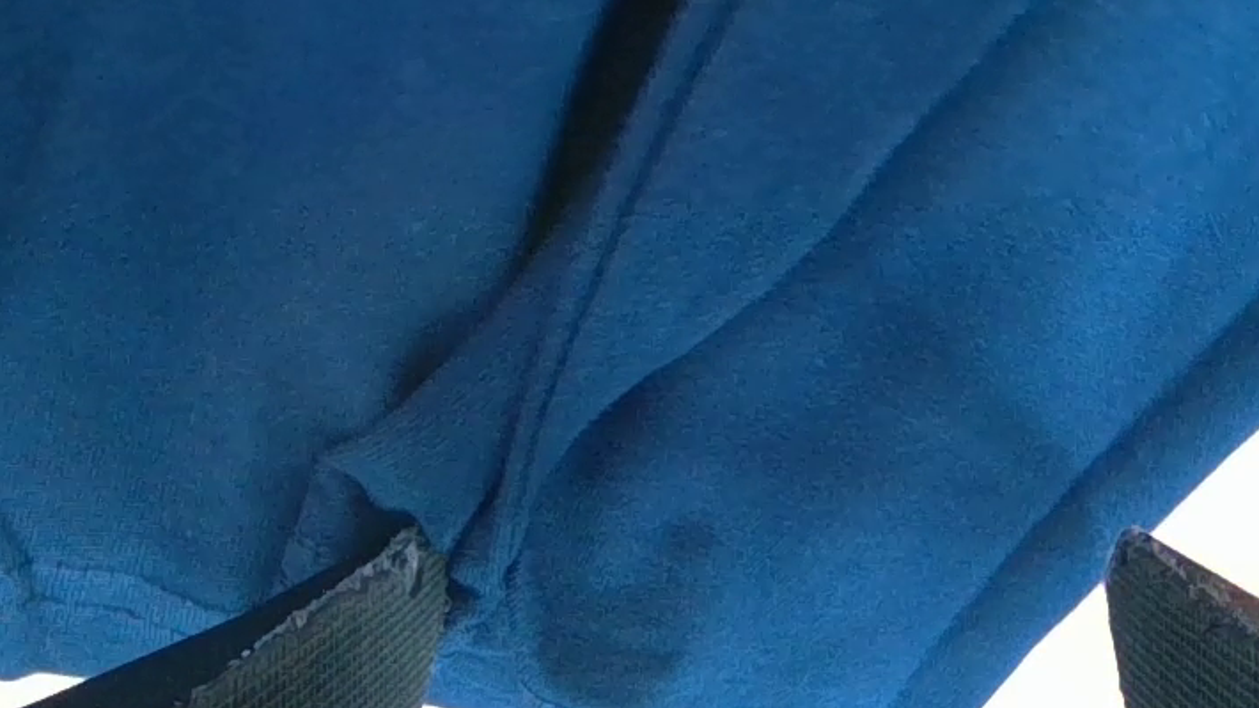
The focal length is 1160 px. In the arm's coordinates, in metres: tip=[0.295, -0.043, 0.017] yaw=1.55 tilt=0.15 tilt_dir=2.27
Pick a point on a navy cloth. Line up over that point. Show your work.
Navy cloth: at (128, 302)
Where the gripper would land: (773, 555)
Gap right in the picture ≈ -0.068 m
Gap up in the picture ≈ 0.041 m
Picture right, in the arm's axes = (cos(yaw), sin(yaw)) = (cos(1.55), sin(1.55)) = (0.021, 1.000)
Picture up, in the arm's axes = (-sin(yaw), cos(yaw)) = (-1.000, 0.021)
Move = gap right × picture right + gap up × picture up = -0.068 × (0.021, 1.000) + 0.041 × (-1.000, 0.021) = (-0.042, -0.067) m
Target = tip + move = (0.295, -0.043) + (-0.042, -0.067) = (0.253, -0.110) m
Distance to move = √((-0.042)² + (-0.067)²) = 0.079 m
Lined up to begin with (within 0.02 m)? 0.079 ≥ 0.02, so no
